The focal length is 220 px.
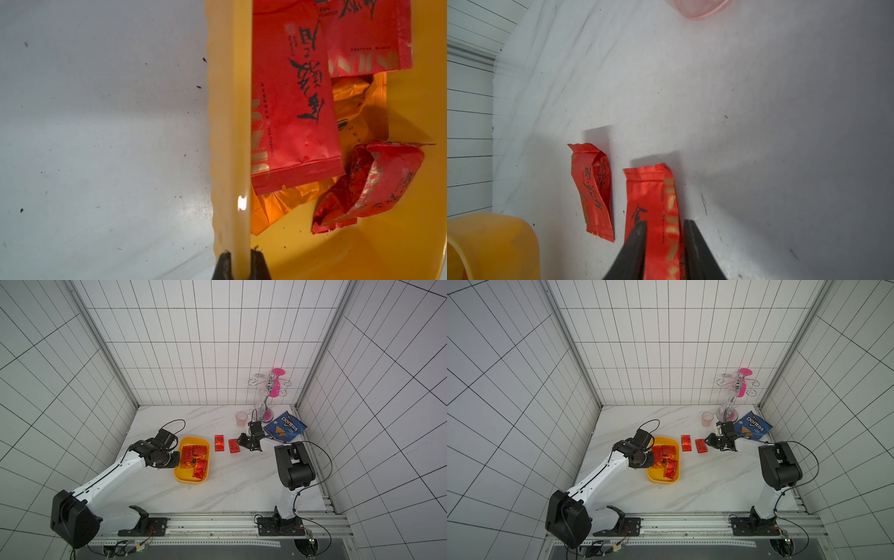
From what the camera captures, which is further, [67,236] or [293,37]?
[67,236]

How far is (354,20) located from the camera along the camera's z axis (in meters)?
0.157

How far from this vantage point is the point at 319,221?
21.5cm

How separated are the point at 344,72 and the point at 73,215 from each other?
240mm

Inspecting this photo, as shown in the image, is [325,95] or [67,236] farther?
[67,236]

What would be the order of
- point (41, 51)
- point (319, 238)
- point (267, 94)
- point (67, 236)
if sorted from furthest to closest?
point (319, 238), point (67, 236), point (41, 51), point (267, 94)

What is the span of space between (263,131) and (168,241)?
14.1 cm

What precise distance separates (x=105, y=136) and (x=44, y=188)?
2.45 inches

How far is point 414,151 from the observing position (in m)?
0.172

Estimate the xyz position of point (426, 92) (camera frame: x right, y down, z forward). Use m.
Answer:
(0.160, -0.036, 0.171)

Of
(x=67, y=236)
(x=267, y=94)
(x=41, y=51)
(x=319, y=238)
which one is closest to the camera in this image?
(x=267, y=94)

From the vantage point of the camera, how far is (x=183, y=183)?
0.202 metres

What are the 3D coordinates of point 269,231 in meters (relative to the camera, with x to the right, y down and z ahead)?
(0.043, 0.080, 0.211)

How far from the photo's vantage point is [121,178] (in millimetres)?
192

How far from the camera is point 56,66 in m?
0.168

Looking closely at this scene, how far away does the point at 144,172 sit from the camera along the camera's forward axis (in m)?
0.195

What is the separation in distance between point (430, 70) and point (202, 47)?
178 mm

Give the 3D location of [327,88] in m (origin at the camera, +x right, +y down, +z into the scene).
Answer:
(0.070, -0.032, 0.147)

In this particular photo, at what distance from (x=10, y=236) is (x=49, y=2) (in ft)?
0.573

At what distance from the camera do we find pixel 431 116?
0.171 metres

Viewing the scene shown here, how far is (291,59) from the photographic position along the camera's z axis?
5.53 inches

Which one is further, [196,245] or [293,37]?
[196,245]
